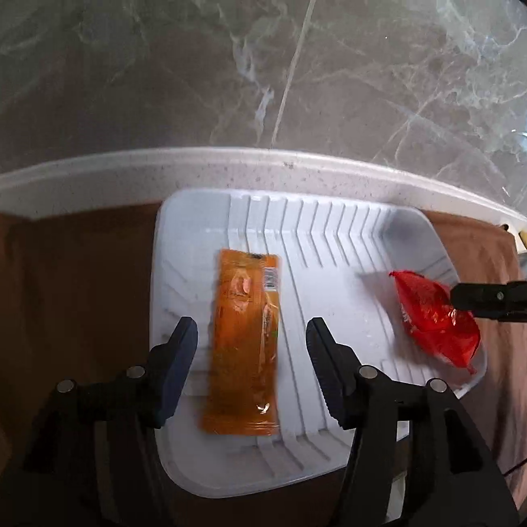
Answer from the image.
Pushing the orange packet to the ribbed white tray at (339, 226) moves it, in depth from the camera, farther
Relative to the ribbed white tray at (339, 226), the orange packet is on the left in the image.
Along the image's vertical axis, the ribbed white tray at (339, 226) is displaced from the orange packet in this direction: up.
